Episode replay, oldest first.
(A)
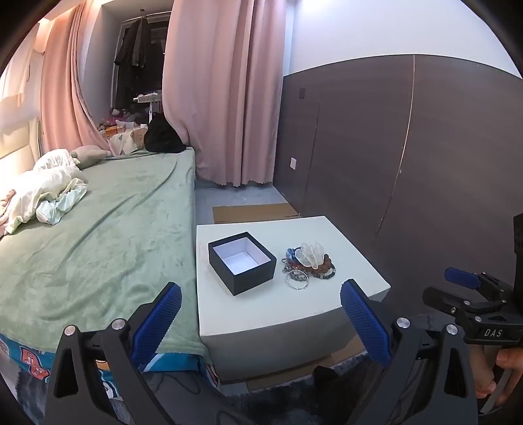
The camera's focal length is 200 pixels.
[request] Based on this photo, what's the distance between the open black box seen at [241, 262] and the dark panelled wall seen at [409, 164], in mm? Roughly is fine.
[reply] Close to 745 mm.
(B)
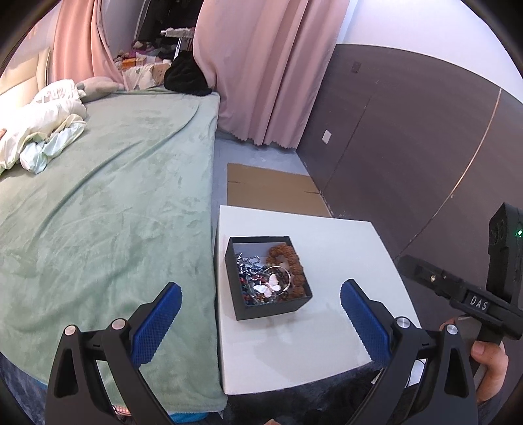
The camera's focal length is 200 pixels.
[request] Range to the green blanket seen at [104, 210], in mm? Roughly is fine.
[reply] About 333 mm.
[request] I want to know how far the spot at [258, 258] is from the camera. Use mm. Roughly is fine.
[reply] 354 mm.
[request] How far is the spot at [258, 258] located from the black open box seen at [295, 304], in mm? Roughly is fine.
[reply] Looks like 111 mm.
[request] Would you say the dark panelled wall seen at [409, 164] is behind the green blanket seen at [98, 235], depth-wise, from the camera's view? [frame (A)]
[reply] yes
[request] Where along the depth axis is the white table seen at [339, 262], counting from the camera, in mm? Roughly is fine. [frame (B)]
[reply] 417 mm, roughly.
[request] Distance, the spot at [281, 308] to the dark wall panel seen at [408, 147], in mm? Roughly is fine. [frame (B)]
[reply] ~917 mm
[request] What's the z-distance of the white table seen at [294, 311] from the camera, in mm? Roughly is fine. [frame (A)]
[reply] That's 363 mm.
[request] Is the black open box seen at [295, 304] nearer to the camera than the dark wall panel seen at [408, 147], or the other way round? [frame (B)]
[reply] The black open box, by the look of it.
